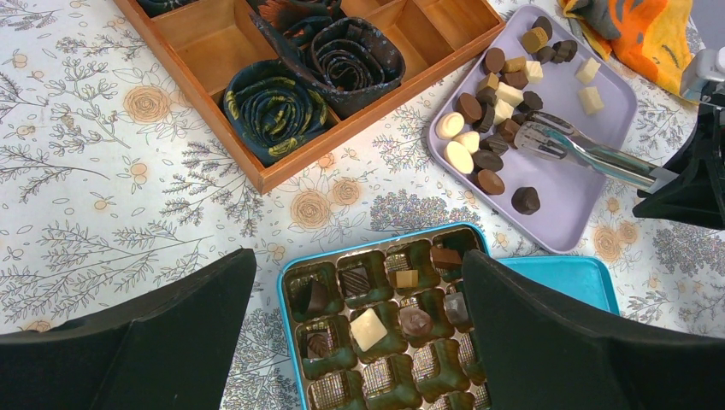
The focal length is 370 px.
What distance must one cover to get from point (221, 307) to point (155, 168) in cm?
26.5

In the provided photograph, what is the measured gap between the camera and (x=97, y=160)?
316 mm

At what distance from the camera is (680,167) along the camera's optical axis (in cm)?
36.9

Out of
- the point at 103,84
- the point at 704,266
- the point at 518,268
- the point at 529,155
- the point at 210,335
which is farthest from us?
the point at 704,266

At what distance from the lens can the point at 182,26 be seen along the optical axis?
33.8 centimetres

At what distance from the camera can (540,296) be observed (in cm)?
9.3

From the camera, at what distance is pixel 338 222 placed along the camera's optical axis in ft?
1.185

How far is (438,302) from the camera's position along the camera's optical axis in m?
0.327

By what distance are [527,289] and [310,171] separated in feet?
0.960

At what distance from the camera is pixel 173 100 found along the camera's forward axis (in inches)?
13.70

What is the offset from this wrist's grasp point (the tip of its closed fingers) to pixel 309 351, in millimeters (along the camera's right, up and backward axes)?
(-42, -95, -143)

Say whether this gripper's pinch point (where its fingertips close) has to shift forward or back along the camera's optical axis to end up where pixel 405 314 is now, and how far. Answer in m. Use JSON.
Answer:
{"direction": "forward", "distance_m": 0.174}

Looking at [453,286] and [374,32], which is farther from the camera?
[374,32]

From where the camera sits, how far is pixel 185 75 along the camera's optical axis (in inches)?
12.12

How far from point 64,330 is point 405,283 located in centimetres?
28.1

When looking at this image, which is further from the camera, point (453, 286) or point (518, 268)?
point (518, 268)

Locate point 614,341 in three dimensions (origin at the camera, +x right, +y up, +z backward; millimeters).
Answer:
(42, -22, -61)

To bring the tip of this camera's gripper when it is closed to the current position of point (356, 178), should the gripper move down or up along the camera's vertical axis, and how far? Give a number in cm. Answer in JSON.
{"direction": "up", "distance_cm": 5.0}

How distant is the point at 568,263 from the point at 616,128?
22.4 centimetres

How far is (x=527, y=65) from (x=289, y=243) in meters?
0.373

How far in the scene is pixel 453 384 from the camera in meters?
0.327

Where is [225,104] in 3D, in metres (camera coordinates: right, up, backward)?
(-0.114, 0.085, -0.300)

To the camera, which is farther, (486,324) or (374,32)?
(374,32)

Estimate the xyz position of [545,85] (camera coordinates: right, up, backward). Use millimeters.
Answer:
(241, 164, -487)

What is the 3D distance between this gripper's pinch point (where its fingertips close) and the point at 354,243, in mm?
212

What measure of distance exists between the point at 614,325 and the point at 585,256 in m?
0.406

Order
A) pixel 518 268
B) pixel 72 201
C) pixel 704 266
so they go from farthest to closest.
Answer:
pixel 704 266 → pixel 518 268 → pixel 72 201
